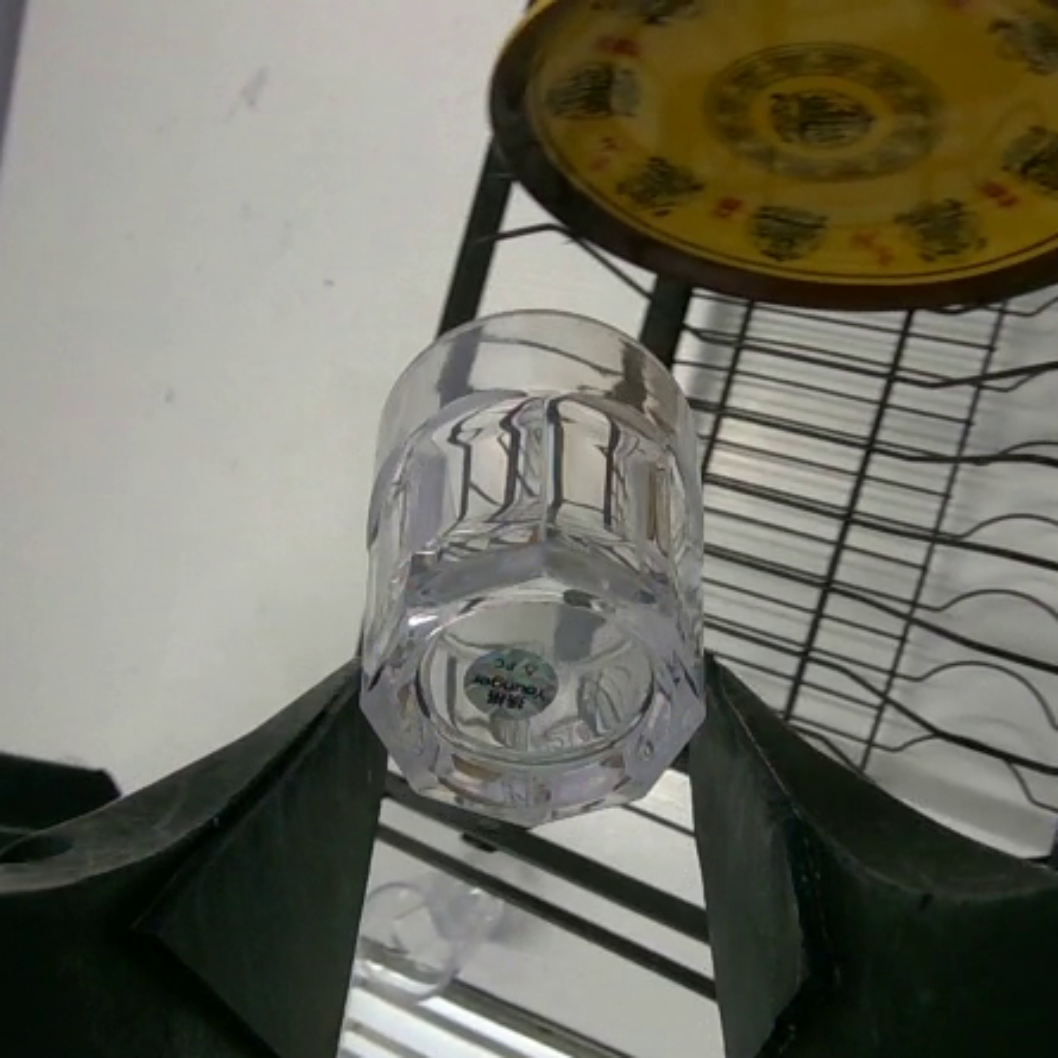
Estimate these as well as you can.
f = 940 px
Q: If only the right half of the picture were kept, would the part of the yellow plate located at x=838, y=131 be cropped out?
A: No.
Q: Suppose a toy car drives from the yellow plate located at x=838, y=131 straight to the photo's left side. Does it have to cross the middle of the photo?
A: Yes.
